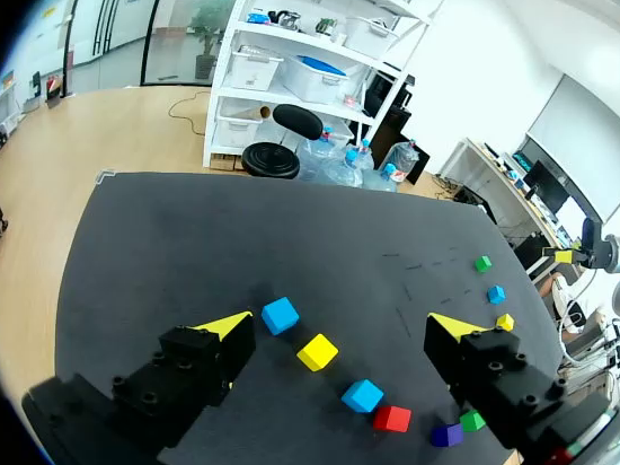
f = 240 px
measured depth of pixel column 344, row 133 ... 65 inches
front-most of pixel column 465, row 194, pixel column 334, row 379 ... Pixel column 334, row 379
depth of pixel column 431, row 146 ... 97 inches
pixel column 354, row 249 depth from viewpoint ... 15 inches
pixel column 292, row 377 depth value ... 9 inches
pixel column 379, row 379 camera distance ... 10 inches
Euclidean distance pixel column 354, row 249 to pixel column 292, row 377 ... 9 inches
